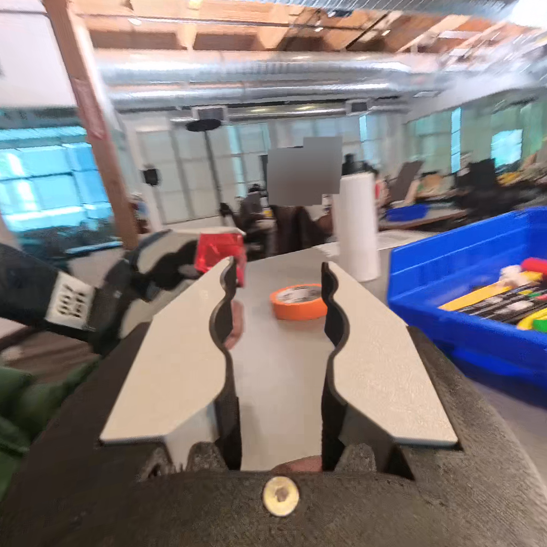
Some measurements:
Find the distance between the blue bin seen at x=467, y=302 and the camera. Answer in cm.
around 34.3 centimetres
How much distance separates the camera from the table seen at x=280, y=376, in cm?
around 30.1 centimetres
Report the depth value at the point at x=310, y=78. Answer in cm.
around 513.4 centimetres
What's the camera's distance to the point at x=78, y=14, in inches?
around 132.4 inches
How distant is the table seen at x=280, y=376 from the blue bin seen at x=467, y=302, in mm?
around 233 millimetres
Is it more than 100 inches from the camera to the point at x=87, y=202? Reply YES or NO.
YES
